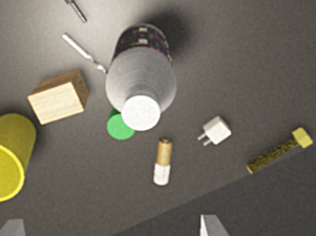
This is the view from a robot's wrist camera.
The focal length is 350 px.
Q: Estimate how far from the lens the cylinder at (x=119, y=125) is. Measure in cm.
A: Its depth is about 46.8 centimeters.
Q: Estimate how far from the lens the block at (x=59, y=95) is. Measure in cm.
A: Its depth is about 41.8 centimeters.
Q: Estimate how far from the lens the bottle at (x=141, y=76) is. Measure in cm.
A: Its depth is about 30.1 centimeters.
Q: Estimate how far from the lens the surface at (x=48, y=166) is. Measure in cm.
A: Its depth is about 52.9 centimeters.
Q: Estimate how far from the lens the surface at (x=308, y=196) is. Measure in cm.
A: Its depth is about 158.9 centimeters.
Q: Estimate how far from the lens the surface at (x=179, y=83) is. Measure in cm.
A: Its depth is about 47.5 centimeters.
